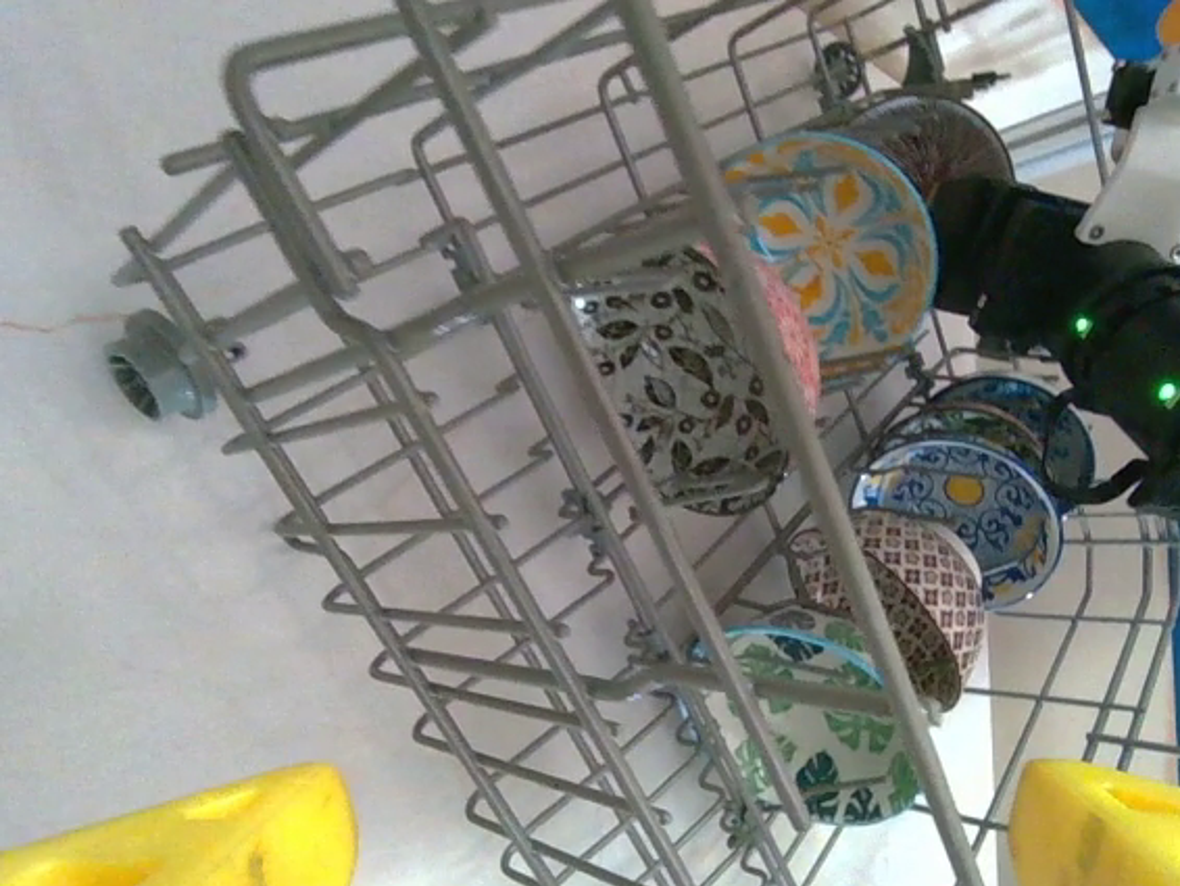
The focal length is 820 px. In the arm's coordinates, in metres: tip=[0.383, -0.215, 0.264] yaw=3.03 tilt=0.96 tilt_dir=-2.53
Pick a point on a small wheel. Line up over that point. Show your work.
Small wheel: pixel (153, 372)
Spot straight below the gripper: (130, 680)
Offset right in the picture ≈ -0.009 m, ignoring height (the point only appears right of the landing spot because of the viewpoint)
Offset up in the picture ≈ 0.092 m
Picture right, in the arm's axes = (cos(yaw), sin(yaw)) = (cos(3.03), sin(3.03)) = (-0.994, 0.111)
Picture up, in the arm's axes = (-sin(yaw), cos(yaw)) = (-0.111, -0.994)
Move = offset right × picture right + offset up × picture up = -0.009 × (-0.994, 0.111) + 0.092 × (-0.111, -0.994) = (-0.001, -0.092) m
New position = tip + move = (0.383, -0.215) + (-0.001, -0.092) = (0.382, -0.307) m
Length of the move = √((-0.001)² + (-0.092)²) = 0.092 m
Lined up to begin with (within 0.02 m)? 0.092 ≥ 0.02, so no
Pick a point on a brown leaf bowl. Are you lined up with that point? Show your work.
Brown leaf bowl: pixel (676, 376)
Spot straight below the gripper: (130, 680)
Offset right in the picture ≈ 0.186 m
Offset up in the picture ≈ 0.120 m
Picture right, in the arm's axes = (cos(yaw), sin(yaw)) = (cos(3.03), sin(3.03)) = (-0.994, 0.111)
Picture up, in the arm's axes = (-sin(yaw), cos(yaw)) = (-0.111, -0.994)
Move = offset right × picture right + offset up × picture up = 0.186 × (-0.994, 0.111) + 0.120 × (-0.111, -0.994) = (-0.198, -0.099) m
New position = tip + move = (0.383, -0.215) + (-0.198, -0.099) = (0.185, -0.314) m
Length of the move = √((-0.198)² + (-0.099)²) = 0.221 m
Lined up (within 0.02 m)? 0.221 ≥ 0.02, so no
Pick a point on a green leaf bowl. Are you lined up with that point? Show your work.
Green leaf bowl: pixel (824, 728)
Spot straight below the gripper: (130, 680)
Offset right in the picture ≈ 0.300 m
Offset up in the picture ≈ -0.045 m
Picture right, in the arm's axes = (cos(yaw), sin(yaw)) = (cos(3.03), sin(3.03)) = (-0.994, 0.111)
Picture up, in the arm's axes = (-sin(yaw), cos(yaw)) = (-0.111, -0.994)
Move = offset right × picture right + offset up × picture up = 0.300 × (-0.994, 0.111) + (-0.045) × (-0.111, -0.994) = (-0.293, 0.078) m
New position = tip + move = (0.383, -0.215) + (-0.293, 0.078) = (0.090, -0.137) m
Length of the move = √((-0.293)² + 0.078²) = 0.303 m
Lined up (within 0.02 m)? 0.303 ≥ 0.02, so no
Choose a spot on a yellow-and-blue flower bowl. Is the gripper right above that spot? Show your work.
Yellow-and-blue flower bowl: pixel (845, 234)
Spot straight below the gripper: (130, 680)
Offset right in the picture ≈ 0.262 m
Offset up in the picture ≈ 0.197 m
Picture right, in the arm's axes = (cos(yaw), sin(yaw)) = (cos(3.03), sin(3.03)) = (-0.994, 0.111)
Picture up, in the arm's axes = (-sin(yaw), cos(yaw)) = (-0.111, -0.994)
Move = offset right × picture right + offset up × picture up = 0.262 × (-0.994, 0.111) + 0.197 × (-0.111, -0.994) = (-0.282, -0.167) m
New position = tip + move = (0.383, -0.215) + (-0.282, -0.167) = (0.101, -0.382) m
Length of the move = √((-0.282)² + (-0.167)²) = 0.328 m
Lined up (within 0.02 m)? 0.328 ≥ 0.02, so no
